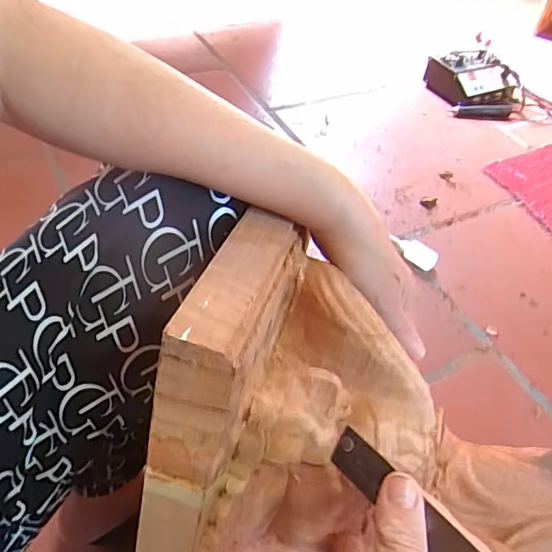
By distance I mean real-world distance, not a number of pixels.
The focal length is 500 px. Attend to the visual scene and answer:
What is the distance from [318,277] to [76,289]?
144 millimetres

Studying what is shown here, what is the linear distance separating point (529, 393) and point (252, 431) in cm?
61.3

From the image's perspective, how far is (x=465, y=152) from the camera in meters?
1.17

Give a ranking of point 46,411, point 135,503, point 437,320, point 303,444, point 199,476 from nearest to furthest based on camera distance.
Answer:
point 199,476 < point 303,444 < point 46,411 < point 135,503 < point 437,320

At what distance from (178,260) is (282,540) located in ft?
0.60

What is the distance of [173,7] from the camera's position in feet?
5.39

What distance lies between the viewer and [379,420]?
0.942 ft

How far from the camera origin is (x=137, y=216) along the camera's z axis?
301 millimetres

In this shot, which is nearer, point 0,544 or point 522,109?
point 0,544

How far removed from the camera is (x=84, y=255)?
0.30 metres

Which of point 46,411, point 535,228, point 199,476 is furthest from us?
point 535,228

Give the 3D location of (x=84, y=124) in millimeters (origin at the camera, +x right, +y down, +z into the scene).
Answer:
(-103, -82, 271)

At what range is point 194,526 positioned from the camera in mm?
272

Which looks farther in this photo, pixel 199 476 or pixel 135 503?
pixel 135 503

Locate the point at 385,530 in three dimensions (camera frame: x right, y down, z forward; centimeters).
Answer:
(4.6, 10.8, 21.2)

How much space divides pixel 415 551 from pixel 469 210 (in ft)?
3.05

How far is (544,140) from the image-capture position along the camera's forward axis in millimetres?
1252

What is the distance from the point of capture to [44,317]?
300 mm

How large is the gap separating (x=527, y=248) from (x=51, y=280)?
0.90 meters

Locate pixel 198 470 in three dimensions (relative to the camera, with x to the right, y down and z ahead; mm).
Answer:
(-38, 97, 250)

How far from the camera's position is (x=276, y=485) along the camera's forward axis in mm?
284

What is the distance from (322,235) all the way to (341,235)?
1.3 cm

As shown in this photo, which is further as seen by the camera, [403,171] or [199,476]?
[403,171]
